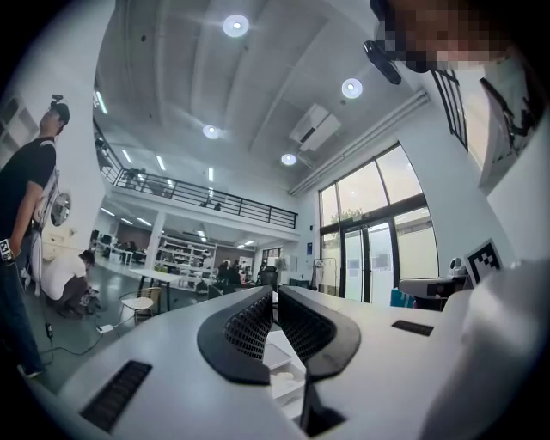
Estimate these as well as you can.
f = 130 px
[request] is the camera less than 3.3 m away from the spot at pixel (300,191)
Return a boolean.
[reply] false
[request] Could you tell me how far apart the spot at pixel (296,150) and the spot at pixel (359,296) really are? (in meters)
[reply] 5.45
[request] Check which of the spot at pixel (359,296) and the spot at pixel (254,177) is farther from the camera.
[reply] spot at pixel (254,177)
